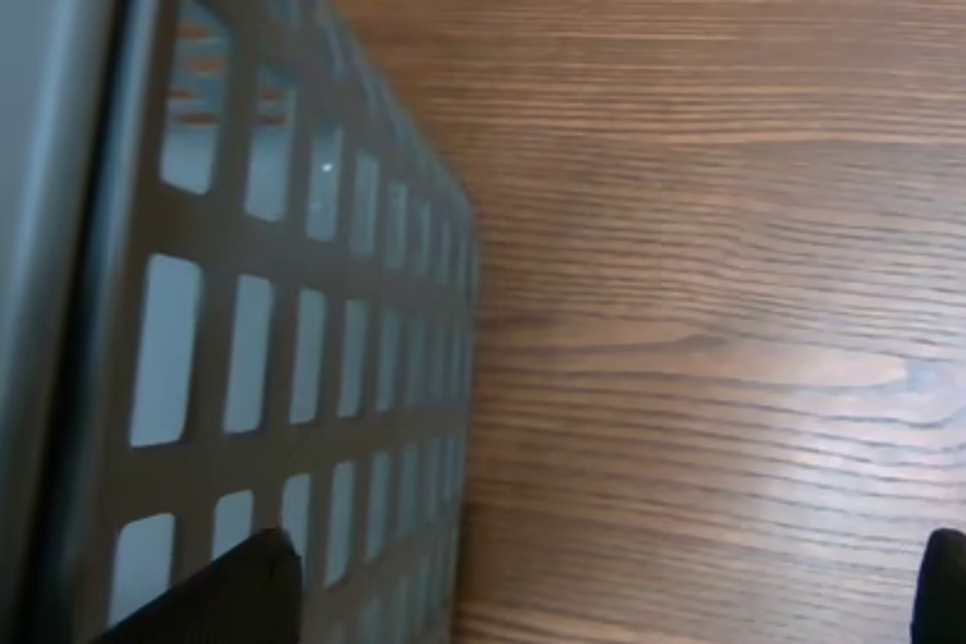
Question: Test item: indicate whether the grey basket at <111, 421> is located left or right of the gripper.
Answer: Pretty sure it's left.

